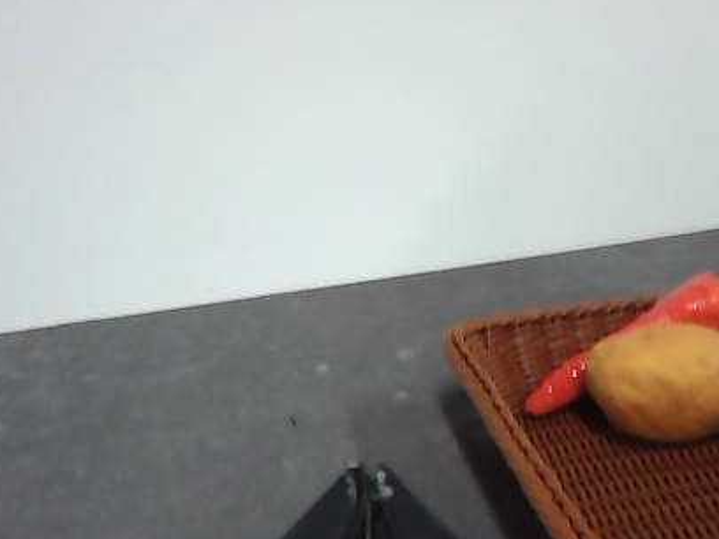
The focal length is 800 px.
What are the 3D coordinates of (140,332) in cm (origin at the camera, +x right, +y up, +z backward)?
(-19.6, -5.6, -71.6)

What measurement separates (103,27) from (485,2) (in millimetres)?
328

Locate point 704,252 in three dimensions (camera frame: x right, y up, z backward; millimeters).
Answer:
(331, 16, -771)

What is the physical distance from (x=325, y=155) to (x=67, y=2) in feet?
0.799

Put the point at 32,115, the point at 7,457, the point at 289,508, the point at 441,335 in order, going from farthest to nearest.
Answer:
the point at 32,115 → the point at 441,335 → the point at 7,457 → the point at 289,508

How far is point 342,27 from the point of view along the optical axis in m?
0.714

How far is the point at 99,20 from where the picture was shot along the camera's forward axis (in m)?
0.681

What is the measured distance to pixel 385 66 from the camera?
73.0cm

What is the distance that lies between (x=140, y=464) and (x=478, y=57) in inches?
18.47

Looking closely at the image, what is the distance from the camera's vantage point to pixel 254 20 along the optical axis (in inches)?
27.58

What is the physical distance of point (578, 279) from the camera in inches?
28.90

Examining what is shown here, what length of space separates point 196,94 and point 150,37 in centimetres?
5.7

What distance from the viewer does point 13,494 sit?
0.468 m

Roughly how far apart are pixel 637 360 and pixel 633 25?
444 mm

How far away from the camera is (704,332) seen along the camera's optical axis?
43.2 cm

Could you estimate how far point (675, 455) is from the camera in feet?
1.398

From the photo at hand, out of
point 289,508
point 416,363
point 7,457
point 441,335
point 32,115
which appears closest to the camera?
point 289,508

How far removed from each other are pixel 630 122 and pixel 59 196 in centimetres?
53.5

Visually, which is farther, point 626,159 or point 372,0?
point 626,159

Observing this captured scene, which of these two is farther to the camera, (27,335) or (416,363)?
(27,335)

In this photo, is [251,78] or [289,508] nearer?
[289,508]

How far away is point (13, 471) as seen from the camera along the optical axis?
49.4 cm

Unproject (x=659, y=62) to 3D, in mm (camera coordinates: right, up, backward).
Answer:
(283, 194, -772)
